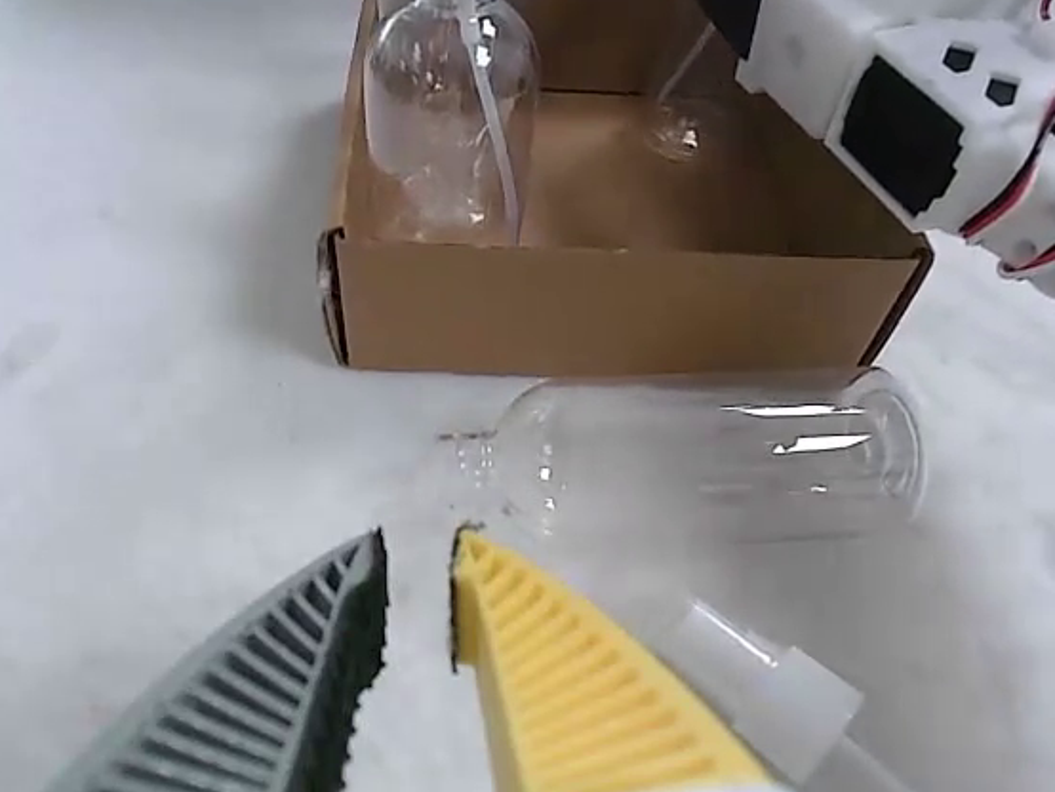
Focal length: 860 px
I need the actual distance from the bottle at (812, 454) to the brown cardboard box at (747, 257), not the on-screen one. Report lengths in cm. 5.7 centimeters
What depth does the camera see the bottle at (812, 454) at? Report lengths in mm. 225 millimeters
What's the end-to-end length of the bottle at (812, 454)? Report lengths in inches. 4.7 inches
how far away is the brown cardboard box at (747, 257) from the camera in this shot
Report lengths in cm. 20.5 centimeters
